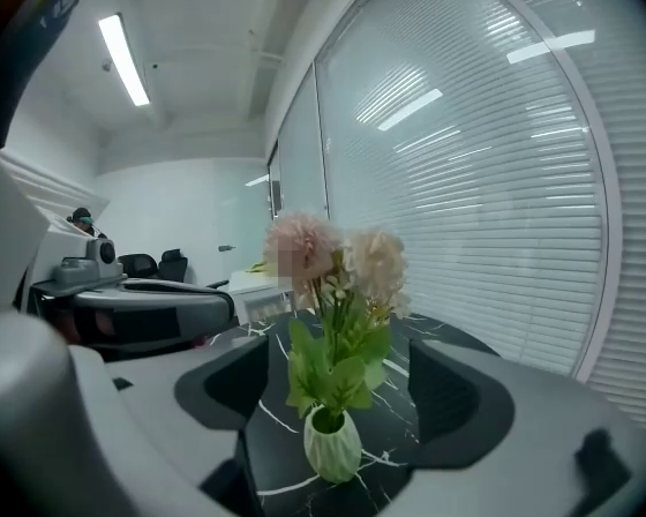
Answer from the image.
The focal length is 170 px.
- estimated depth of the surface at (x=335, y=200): 97 cm
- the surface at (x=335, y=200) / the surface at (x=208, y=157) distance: 279 cm
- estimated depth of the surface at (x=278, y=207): 288 cm
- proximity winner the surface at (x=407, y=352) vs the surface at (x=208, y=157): The surface at (x=407, y=352)
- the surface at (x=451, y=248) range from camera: 43 cm
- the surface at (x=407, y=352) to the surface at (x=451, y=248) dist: 32 cm
